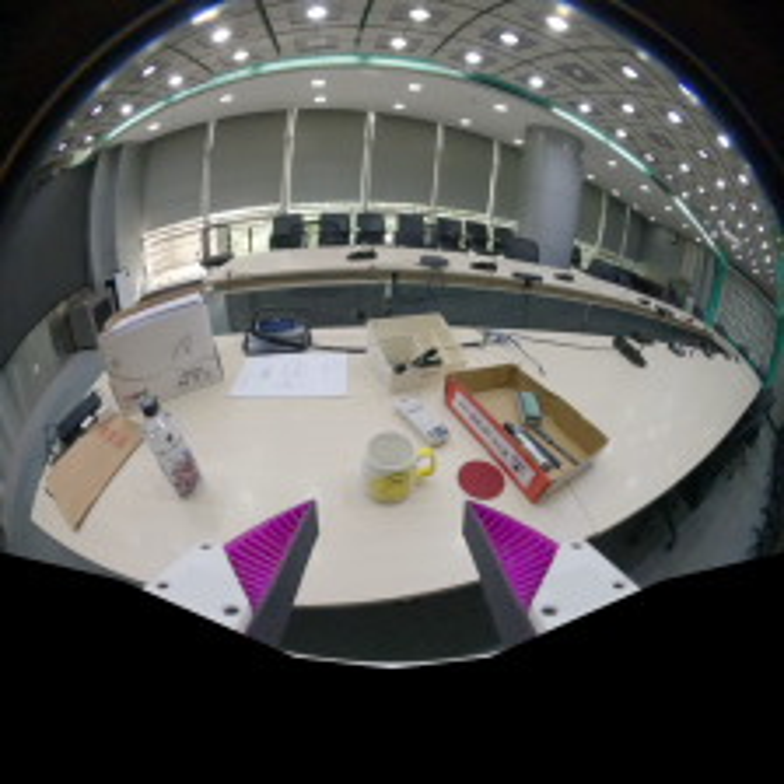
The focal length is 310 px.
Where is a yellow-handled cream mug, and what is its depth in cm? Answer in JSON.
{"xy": [383, 481], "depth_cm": 44.0}
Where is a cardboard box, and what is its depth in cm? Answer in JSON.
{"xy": [491, 397], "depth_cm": 73.9}
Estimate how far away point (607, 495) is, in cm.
48.3
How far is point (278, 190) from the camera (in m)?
3.923
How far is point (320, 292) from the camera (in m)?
2.310
